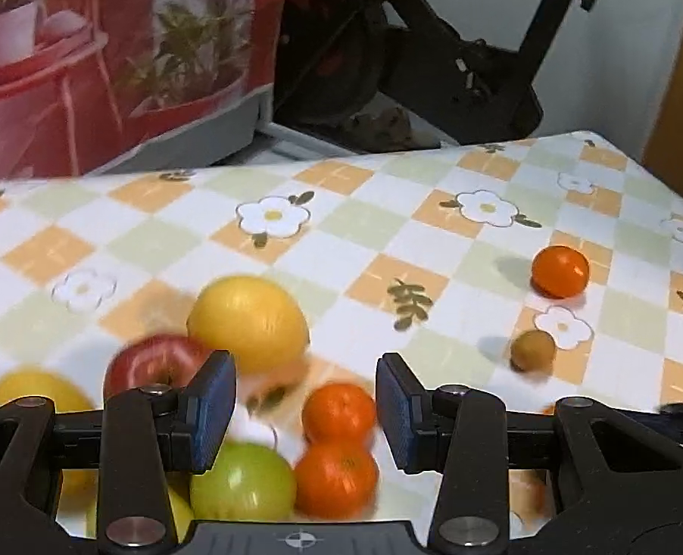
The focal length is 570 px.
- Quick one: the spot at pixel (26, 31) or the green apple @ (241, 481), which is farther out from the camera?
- The spot at pixel (26, 31)
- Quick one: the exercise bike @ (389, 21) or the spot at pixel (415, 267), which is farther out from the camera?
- The exercise bike @ (389, 21)
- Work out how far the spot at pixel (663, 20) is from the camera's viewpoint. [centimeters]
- Approx. 112.3 centimeters
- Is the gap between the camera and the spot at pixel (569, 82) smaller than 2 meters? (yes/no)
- Yes
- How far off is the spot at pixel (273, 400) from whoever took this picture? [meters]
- Approx. 0.303 meters
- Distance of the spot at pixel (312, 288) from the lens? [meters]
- Approx. 0.377 meters
